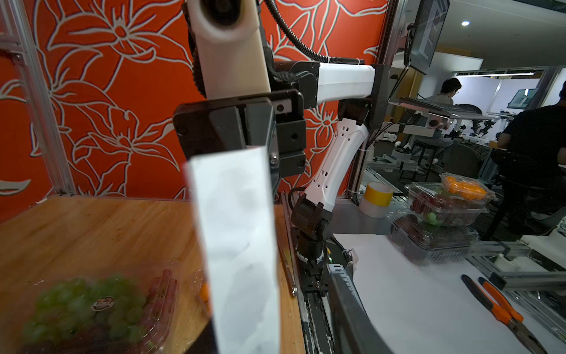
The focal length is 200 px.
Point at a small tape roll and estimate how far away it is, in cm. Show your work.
Pixel: (378, 194)
Edges: (374, 204), (382, 183)
Size in pixels = √((382 − 374)² + (204 − 183)²) = 22 px
Physical size ≈ 7.7 cm
Distance = focal length × physical size / size in pixels = 200 × 7.7 / 22 = 70.0 cm
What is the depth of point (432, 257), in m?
0.496
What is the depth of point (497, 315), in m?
0.415
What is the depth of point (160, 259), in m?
0.404
